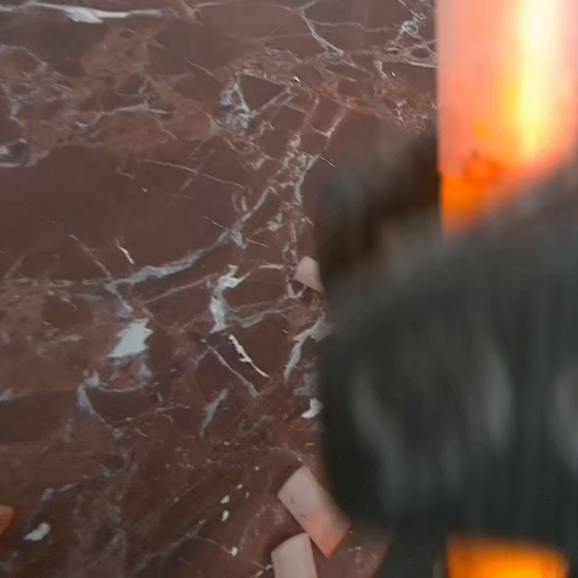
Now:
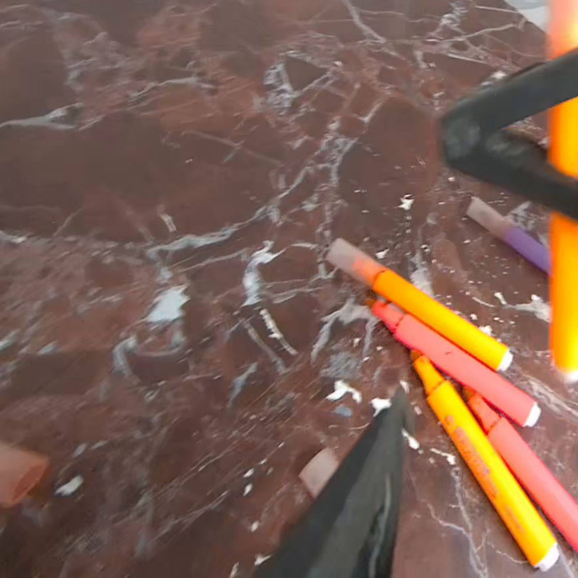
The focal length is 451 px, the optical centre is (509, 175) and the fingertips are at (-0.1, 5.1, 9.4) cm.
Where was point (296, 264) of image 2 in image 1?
[264, 286]
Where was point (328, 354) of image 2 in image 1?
[301, 373]
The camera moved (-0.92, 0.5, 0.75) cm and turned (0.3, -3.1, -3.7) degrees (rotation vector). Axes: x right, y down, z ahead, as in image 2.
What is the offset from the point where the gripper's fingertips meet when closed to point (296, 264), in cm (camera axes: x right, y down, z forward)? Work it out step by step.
Same point in image 1: (264, 286)
Lens distortion: small
Corrected for the turn = (264, 286) rotated by (-0.3, 3.1, 3.7) degrees = (288, 271)
Shift in x = 288 − 296 = -8 px, too small to triangulate
Estimated depth ≈ 28.5 cm
Right of the camera ≈ -13.5 cm
Down from the camera ≈ 5.3 cm
Offset = (right, down, depth) − fingertips = (-13.5, 5.3, 28.5) − (-0.1, 5.1, 9.4) = (-13.4, 0.2, 19.1) cm
Between the fingers? no
